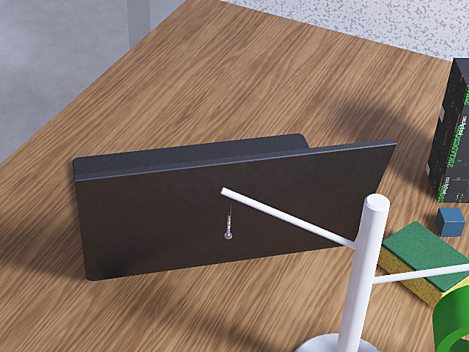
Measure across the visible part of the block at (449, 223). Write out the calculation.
True span ≈ 3.8 cm
Edge pixels: (449, 207), (449, 236)
Span in pixels = 236 − 207 = 29 px
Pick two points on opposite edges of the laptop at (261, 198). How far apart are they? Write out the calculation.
True span ≈ 34.0 cm
Edge pixels: (79, 219), (377, 186)
Span in pixels = √((377 − 79)² + (219 − 186)²) = 300 px
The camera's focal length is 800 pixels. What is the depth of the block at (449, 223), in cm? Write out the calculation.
Depth = focal length × true span ÷ span in pixels = 800 × 3.8 ÷ 29 = 104.8 cm
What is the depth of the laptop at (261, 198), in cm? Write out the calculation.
Depth = focal length × true span ÷ span in pixels = 800 × 34.0 ÷ 300 = 90.7 cm
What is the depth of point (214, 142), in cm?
117.0
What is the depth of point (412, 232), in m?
1.002
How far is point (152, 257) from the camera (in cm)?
95.1
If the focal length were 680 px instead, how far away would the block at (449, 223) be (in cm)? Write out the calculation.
Depth = focal length × true span ÷ span in pixels = 680 × 3.8 ÷ 29 = 89.1 cm
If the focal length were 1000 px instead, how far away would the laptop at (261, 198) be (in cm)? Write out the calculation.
Depth = focal length × true span ÷ span in pixels = 1000 × 34.0 ÷ 300 = 113.3 cm
